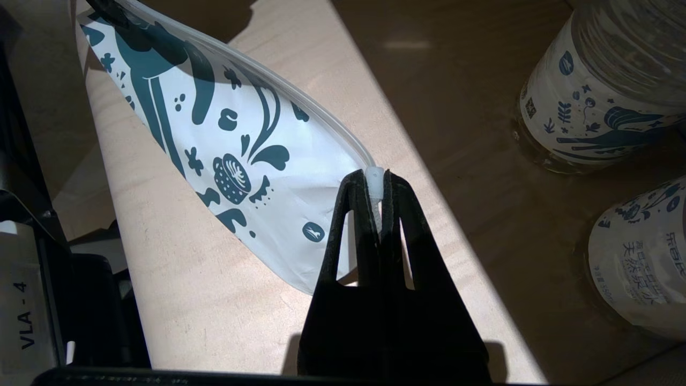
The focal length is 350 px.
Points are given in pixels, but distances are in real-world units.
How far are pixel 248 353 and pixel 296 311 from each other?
3.4 cm

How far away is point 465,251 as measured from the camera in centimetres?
20.0

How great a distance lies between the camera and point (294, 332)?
0.194 meters

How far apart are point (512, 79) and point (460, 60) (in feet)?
0.122

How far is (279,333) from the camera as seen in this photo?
0.195m

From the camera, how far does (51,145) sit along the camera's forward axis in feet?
3.764

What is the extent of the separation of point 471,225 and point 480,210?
0.011 meters

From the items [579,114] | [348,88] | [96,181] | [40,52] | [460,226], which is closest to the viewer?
[579,114]

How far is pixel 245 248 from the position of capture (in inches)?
8.34

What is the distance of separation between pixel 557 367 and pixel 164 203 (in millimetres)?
248

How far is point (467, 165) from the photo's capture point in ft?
0.710

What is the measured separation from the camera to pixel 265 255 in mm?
203

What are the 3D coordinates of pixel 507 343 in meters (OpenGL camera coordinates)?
(0.087, -0.081, -0.184)

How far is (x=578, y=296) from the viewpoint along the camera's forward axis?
188 millimetres

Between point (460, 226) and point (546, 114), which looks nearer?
point (546, 114)

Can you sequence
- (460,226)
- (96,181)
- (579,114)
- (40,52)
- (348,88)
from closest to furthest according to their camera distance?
(579,114) < (460,226) < (348,88) < (96,181) < (40,52)

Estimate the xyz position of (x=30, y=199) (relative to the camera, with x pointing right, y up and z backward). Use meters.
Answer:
(-0.336, -0.007, -0.365)

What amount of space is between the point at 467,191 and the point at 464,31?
12.0 centimetres

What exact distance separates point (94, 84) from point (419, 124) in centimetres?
24.8

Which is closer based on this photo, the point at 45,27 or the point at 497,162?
the point at 497,162

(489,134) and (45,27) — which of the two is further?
(45,27)

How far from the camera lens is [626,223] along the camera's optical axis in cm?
15.0

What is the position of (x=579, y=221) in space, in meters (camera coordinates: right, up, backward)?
(0.137, -0.017, -0.201)
